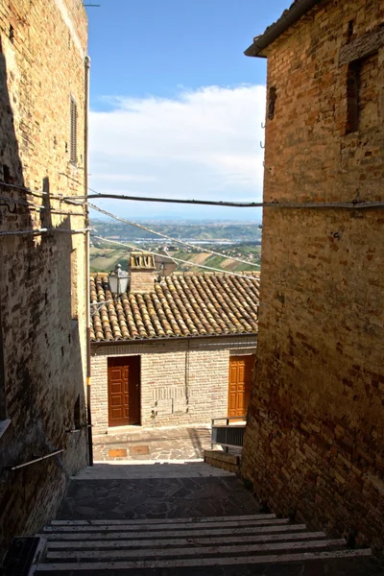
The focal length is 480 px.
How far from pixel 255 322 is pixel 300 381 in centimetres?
874

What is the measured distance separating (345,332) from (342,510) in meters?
1.88

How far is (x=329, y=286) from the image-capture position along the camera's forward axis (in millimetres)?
5492

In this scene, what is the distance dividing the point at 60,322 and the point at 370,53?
5.67 meters

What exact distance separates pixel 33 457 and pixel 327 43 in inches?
232

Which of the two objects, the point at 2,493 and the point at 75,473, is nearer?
the point at 2,493

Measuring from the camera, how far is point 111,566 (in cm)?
424

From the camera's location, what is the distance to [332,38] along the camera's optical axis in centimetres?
534

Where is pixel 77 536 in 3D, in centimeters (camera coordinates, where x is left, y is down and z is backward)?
(123, 266, -513)

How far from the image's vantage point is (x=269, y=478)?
692 centimetres

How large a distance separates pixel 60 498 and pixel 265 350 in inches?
150

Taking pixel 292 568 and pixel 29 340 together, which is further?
pixel 29 340

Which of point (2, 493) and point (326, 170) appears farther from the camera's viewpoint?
point (326, 170)

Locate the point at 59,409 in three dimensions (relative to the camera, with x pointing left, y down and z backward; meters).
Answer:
(2.09, 1.90, -7.51)

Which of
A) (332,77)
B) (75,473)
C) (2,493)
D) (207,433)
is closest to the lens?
(2,493)

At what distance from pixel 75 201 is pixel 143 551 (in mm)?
6470

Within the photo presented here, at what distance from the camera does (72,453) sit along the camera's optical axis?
8.70 m

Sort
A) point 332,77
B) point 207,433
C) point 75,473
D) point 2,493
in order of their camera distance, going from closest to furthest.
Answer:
point 2,493
point 332,77
point 75,473
point 207,433

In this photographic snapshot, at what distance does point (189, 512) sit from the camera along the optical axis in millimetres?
7207

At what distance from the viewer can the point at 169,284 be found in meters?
16.1

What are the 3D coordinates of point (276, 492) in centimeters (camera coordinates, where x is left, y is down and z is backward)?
(-118, 283, -664)

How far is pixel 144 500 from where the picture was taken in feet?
25.0

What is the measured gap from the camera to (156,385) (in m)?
14.2
